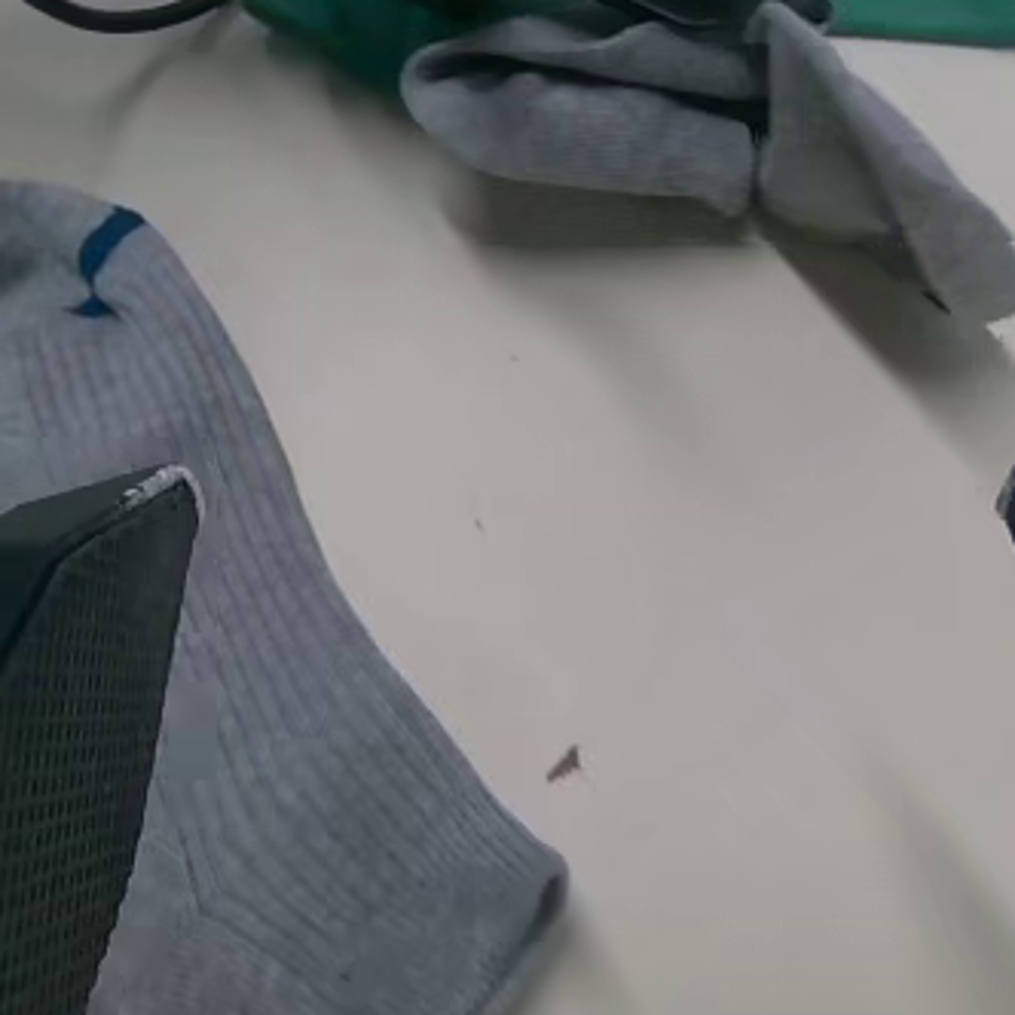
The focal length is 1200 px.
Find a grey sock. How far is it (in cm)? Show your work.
Pixel: (643, 111)
Endpoints: (708, 203), (767, 7)
Span in pixels = sqrt((767 - 708)^2 + (203 - 7)^2) = 205 px
Physical span: about 4.1 cm
Depth = focal length * physical span / span in pixels = 1200 * 4.1 / 205 = 24.0 cm
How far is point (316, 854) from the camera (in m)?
0.175
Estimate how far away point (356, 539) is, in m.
0.213
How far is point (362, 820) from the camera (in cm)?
17.7
